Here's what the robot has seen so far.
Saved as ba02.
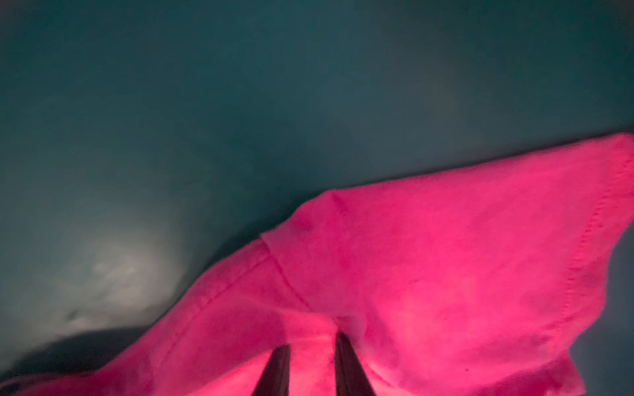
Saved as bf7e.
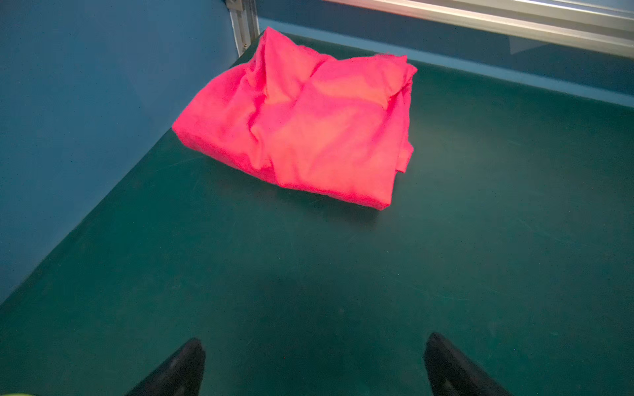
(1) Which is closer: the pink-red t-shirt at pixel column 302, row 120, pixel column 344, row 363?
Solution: pixel column 344, row 363
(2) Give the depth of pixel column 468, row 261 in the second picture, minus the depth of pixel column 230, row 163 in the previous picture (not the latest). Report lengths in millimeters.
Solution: 116
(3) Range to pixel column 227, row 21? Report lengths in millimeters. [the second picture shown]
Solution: 346
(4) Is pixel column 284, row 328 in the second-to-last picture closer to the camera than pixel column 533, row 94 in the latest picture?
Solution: Yes
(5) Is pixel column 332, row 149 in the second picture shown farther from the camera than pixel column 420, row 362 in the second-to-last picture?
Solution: Yes
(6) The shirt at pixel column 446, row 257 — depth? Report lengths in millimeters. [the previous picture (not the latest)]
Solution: 105
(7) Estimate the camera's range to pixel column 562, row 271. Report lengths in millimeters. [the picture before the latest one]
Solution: 118
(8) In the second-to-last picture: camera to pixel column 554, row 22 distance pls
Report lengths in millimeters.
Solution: 82
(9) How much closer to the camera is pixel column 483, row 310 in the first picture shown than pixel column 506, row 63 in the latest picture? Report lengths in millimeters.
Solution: 189
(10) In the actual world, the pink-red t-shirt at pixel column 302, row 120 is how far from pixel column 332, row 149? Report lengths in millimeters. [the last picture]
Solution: 40
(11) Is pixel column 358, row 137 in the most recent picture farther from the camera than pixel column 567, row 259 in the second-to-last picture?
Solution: Yes
